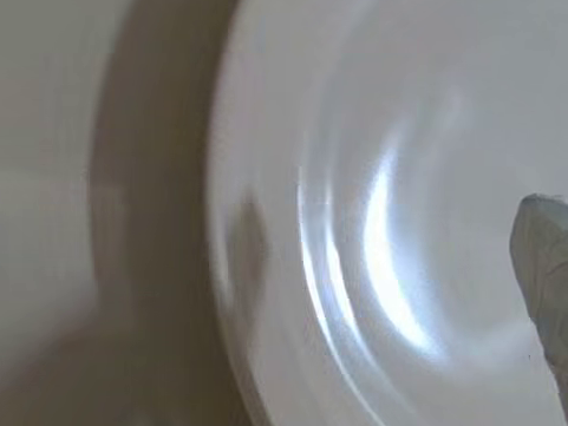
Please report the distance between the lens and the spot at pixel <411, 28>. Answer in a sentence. Looking through the camera, the spot at pixel <411, 28> is about 20.1 cm away.
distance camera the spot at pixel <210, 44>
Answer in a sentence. The depth of the spot at pixel <210, 44> is 17.5 cm.
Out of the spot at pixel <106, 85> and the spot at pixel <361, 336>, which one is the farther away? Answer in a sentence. Of the spot at pixel <106, 85> and the spot at pixel <361, 336>, the more distant from the viewpoint is the spot at pixel <361, 336>.
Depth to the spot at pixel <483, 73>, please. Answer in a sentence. Looking through the camera, the spot at pixel <483, 73> is about 21.0 cm away.
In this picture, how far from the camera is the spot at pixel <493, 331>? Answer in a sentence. The z-distance from the camera to the spot at pixel <493, 331> is 20.8 cm.
